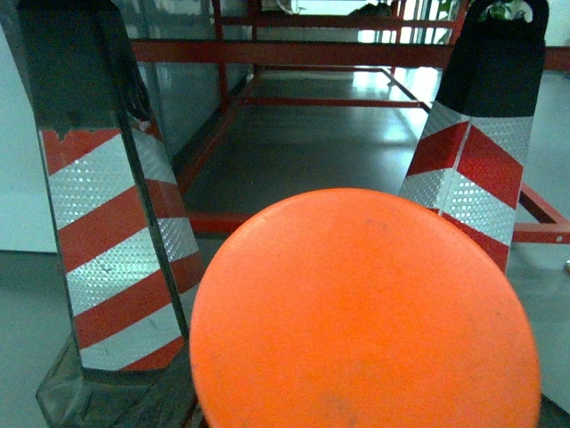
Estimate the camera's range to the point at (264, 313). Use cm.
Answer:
about 6.3 centimetres
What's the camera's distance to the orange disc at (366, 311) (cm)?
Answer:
about 6.3 centimetres
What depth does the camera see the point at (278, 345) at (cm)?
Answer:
about 6.2 centimetres
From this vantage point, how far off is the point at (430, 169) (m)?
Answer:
about 0.547 metres
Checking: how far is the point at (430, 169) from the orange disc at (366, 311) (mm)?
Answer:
about 531 millimetres
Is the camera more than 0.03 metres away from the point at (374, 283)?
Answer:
yes
